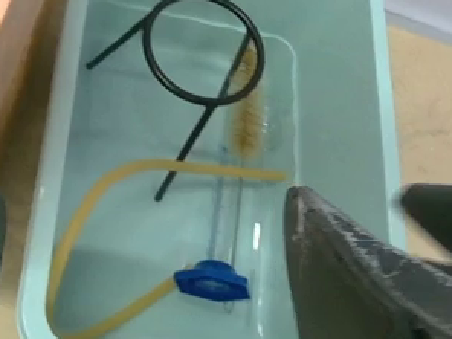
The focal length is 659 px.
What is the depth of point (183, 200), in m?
0.505
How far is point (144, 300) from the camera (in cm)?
46.3
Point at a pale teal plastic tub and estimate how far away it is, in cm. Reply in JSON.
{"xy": [373, 69], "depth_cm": 43.2}
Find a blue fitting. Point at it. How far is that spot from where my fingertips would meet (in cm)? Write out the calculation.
Where the fingertips would meet: at (141, 202), depth ~ 14.8 cm
Blue fitting: at (209, 280), depth ~ 44.9 cm
Forward = object depth - fingertip depth = 44.9 - 14.8 = 30.1 cm
Right of the fingertips ~ 3.1 cm
Down from the fingertips ~ 10.4 cm
Distance = sqrt(forward**2 + right**2 + down**2) = sqrt(30.1**2 + 3.1**2 + 10.4**2) = 32.0 cm
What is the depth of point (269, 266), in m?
0.493
